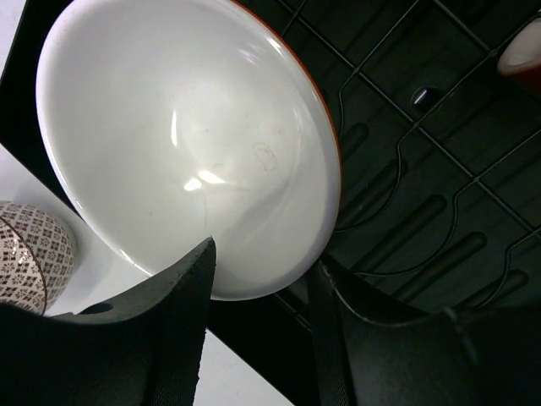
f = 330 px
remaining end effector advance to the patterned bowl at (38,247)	69 millimetres
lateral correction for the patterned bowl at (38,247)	left
